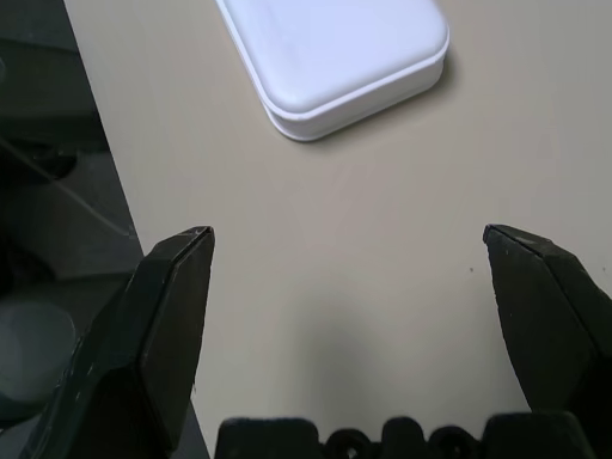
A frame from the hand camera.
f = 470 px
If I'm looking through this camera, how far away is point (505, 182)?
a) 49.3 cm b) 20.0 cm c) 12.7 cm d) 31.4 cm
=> b
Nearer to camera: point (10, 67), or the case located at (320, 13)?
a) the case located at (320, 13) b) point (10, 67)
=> a
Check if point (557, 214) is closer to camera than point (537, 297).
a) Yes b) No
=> b
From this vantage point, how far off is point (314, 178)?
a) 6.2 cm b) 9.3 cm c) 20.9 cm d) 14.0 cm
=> c
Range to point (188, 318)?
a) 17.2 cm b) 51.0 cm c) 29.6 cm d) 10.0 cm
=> d
